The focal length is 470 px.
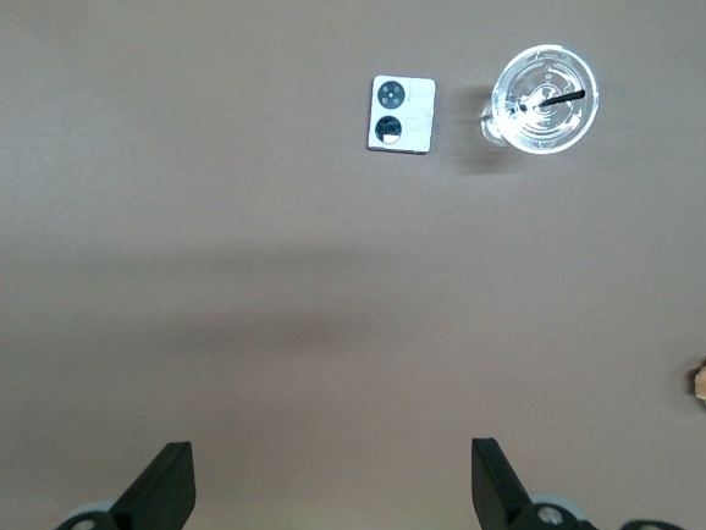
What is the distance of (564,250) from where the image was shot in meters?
0.59

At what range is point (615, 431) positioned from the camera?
62.8 centimetres

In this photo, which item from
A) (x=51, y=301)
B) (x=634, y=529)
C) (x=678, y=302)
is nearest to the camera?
(x=634, y=529)

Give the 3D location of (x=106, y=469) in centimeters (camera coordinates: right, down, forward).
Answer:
(-35.9, 29.9, 68.7)

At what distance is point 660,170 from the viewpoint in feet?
1.87

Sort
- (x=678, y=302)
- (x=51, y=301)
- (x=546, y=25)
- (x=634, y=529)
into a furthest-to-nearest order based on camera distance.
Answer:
1. (x=51, y=301)
2. (x=678, y=302)
3. (x=546, y=25)
4. (x=634, y=529)

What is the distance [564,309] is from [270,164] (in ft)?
1.38

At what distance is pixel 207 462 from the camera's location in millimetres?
674

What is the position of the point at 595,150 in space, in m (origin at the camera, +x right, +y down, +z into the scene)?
(0.297, -0.140, 0.570)

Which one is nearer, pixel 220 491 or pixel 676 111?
pixel 676 111

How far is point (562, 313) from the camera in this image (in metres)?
0.61

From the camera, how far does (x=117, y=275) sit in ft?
2.08

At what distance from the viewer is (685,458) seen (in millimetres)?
628

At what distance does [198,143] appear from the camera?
1.968 ft

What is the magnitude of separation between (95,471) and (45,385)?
0.15 m

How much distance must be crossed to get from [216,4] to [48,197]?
329mm

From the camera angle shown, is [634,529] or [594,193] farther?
[594,193]

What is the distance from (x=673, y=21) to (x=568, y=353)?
41.6 cm

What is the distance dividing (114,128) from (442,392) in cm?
54.7

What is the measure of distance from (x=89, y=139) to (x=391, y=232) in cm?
40.1

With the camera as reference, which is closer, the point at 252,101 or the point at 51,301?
the point at 252,101

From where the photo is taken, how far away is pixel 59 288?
2.113ft

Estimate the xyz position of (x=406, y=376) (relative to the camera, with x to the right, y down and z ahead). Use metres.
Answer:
(0.072, 0.151, 0.634)
